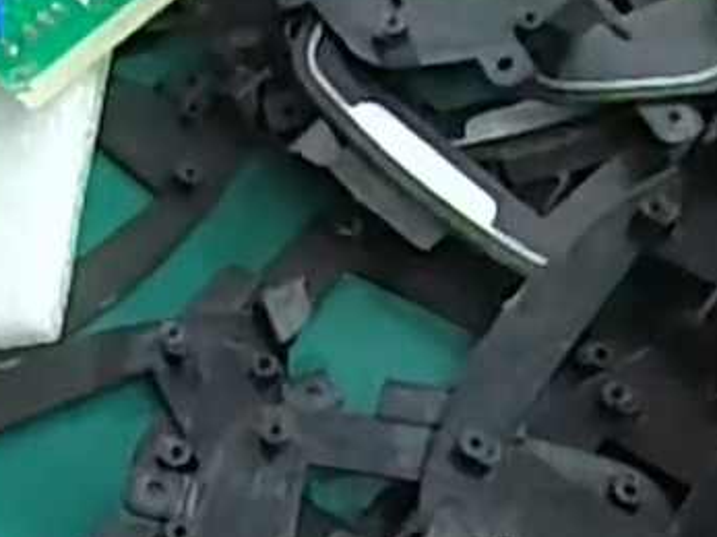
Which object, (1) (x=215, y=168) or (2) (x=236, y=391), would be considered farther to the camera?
(1) (x=215, y=168)

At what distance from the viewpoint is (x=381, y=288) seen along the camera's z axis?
339 mm

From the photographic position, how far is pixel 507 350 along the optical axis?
0.316 m

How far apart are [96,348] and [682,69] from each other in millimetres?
142

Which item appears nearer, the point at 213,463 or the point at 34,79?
the point at 213,463

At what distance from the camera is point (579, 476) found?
0.304 metres

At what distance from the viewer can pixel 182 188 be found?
358 mm

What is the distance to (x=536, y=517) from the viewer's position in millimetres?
296

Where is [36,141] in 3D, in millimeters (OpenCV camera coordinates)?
(-69, -27, 330)

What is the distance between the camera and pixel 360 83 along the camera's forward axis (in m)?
0.350

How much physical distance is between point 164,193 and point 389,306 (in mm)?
61

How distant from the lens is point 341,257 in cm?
34.2

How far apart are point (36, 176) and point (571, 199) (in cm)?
11.4

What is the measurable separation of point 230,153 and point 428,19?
0.054 metres

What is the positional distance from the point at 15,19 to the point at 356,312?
9.8 centimetres

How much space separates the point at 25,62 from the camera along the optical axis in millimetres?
333

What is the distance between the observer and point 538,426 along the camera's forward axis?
0.315 m

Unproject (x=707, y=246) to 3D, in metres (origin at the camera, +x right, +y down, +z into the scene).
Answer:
(0.071, -0.004, 0.330)

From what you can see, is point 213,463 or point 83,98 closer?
point 213,463

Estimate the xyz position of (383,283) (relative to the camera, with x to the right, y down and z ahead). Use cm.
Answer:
(0.5, 0.3, 33.9)

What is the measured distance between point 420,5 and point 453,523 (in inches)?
4.99
